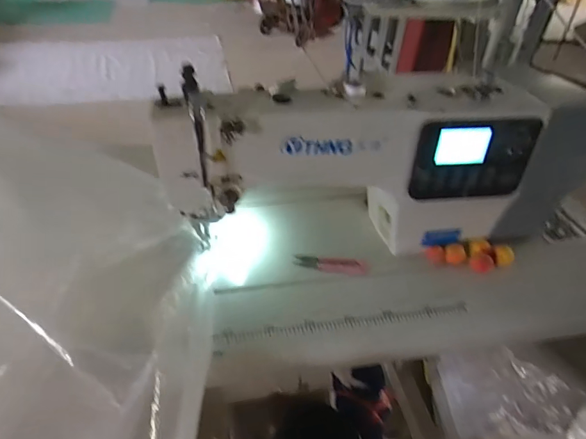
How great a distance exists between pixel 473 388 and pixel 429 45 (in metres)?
0.861

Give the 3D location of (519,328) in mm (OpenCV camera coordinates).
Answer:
(635, 308, 1159)

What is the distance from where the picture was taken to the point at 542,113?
0.481m

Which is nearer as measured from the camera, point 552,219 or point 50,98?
point 552,219

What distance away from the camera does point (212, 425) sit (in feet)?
3.302

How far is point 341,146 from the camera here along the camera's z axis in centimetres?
46.1

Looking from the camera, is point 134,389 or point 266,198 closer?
point 134,389

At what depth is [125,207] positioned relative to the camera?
0.525 metres

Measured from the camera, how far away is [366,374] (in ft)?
2.040

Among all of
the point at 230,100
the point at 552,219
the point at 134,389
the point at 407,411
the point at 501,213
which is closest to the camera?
the point at 134,389

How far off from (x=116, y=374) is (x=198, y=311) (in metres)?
0.118

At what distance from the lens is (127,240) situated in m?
0.519

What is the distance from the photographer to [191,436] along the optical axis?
376 millimetres

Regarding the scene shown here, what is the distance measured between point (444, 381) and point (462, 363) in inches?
3.90

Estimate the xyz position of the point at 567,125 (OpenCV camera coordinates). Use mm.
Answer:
(381, -131, 577)

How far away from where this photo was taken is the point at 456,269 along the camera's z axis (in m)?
0.565

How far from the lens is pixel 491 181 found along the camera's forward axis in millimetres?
504

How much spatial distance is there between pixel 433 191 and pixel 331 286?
7.23 inches

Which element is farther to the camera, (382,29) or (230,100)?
(382,29)

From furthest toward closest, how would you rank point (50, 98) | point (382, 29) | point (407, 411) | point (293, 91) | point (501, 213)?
point (50, 98)
point (382, 29)
point (407, 411)
point (501, 213)
point (293, 91)

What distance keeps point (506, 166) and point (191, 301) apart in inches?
16.37

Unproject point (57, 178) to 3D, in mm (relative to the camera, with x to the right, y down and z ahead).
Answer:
(-376, -66, 612)

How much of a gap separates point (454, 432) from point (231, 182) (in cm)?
91.9
